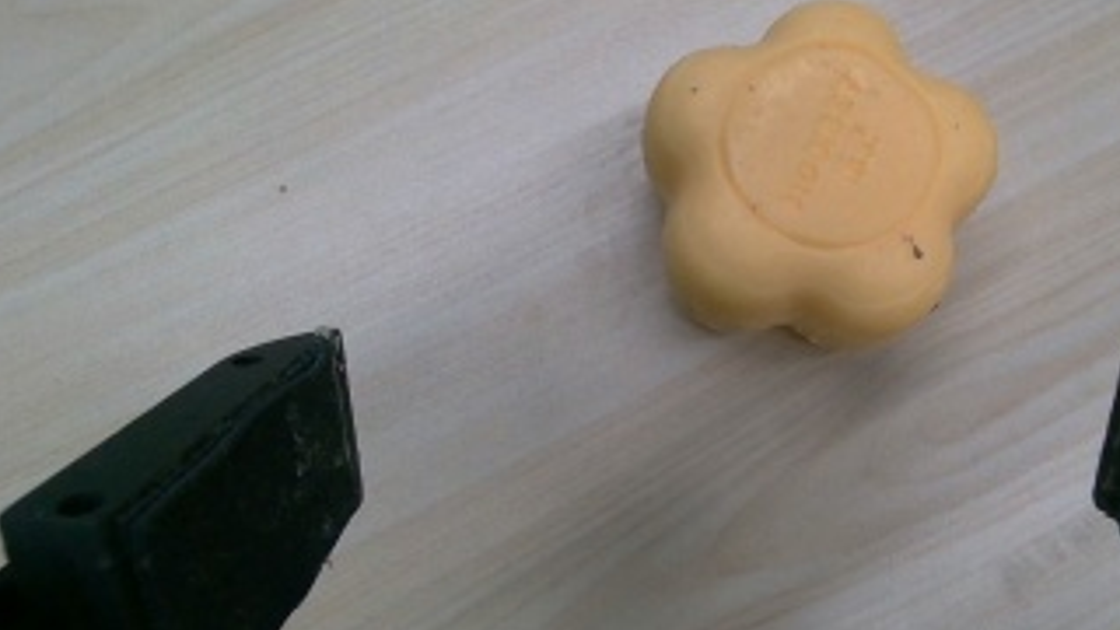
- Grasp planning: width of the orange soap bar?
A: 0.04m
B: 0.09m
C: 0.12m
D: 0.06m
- D: 0.06m
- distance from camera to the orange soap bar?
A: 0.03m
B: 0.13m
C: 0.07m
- B: 0.13m
